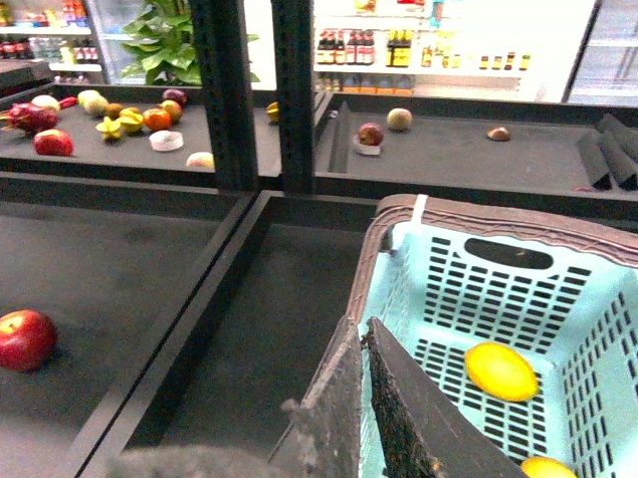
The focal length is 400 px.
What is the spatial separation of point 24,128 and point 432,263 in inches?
57.77

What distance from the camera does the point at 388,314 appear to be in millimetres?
457

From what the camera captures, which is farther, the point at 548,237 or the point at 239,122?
the point at 239,122

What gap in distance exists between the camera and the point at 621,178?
1.025 metres

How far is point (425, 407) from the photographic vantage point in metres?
0.067

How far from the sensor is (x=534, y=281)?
504 mm

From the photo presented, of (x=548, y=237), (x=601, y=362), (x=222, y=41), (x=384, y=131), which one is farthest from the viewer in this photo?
(x=384, y=131)

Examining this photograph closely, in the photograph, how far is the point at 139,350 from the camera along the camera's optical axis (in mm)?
514

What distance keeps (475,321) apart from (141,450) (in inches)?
17.83

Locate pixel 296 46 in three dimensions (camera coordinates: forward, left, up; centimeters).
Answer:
(71.9, 3.9, 34.4)

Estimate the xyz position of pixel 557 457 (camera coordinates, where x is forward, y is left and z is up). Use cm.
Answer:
(44.6, -27.0, -24.7)

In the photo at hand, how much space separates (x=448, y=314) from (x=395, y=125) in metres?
0.964

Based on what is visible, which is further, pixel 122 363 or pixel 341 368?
pixel 122 363

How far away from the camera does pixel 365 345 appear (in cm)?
8.6

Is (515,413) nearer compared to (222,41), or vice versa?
(515,413)

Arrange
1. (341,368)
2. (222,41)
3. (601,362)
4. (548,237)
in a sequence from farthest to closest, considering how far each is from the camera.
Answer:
(222,41) → (601,362) → (548,237) → (341,368)

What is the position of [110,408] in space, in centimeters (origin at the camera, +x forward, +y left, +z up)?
(44.7, 23.6, -19.2)

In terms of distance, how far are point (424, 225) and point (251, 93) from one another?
596mm

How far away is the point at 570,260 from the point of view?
472 mm

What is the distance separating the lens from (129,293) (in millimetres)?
695

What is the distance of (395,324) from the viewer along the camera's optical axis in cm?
50.0

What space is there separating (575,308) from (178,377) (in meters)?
0.510
